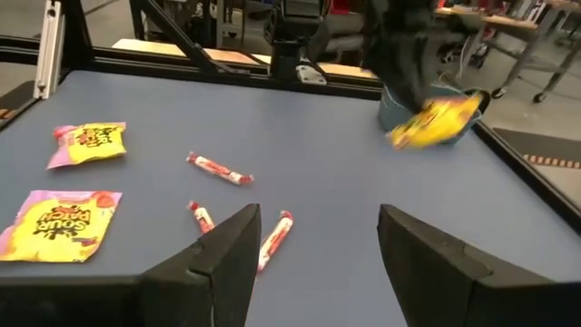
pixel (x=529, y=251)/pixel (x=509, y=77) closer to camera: pixel (x=529, y=251)
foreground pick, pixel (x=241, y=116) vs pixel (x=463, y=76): pixel (x=241, y=116)
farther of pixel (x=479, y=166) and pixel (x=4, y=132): pixel (x=479, y=166)
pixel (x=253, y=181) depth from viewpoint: 355 mm
